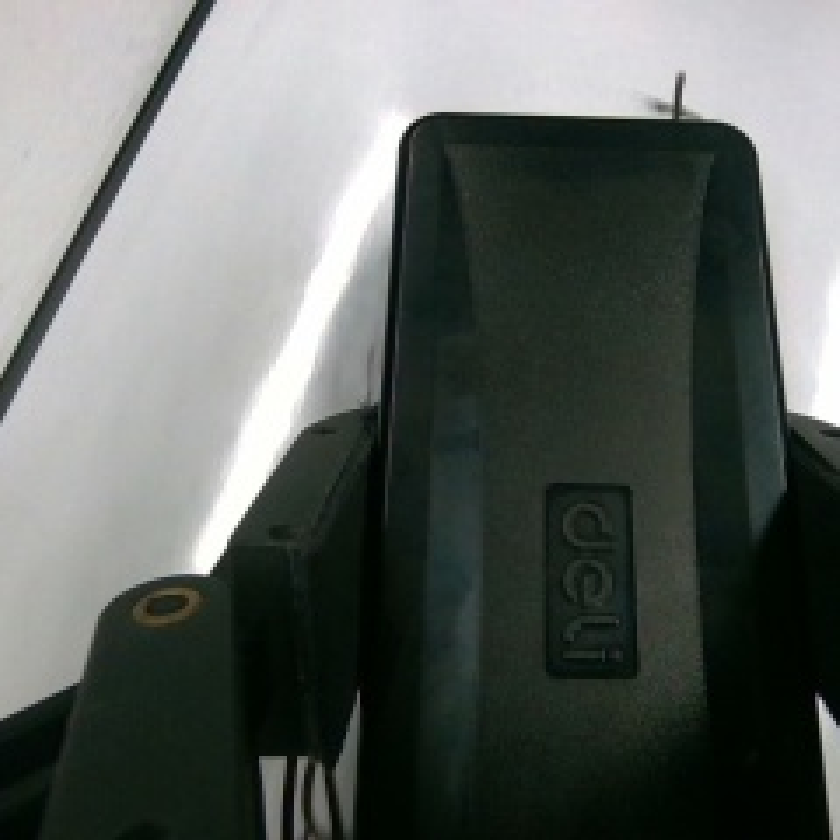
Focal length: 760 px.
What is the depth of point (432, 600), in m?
0.075
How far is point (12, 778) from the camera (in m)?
0.057
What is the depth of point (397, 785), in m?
0.071
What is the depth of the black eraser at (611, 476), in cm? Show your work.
True size ≈ 4.3 cm
Opposite edges: (379, 476), (785, 476)
Size in pixels = 785 - 379 = 406 px
Depth = focal length * true size / size in pixels = 760 * 4.3 / 406 = 8.0 cm
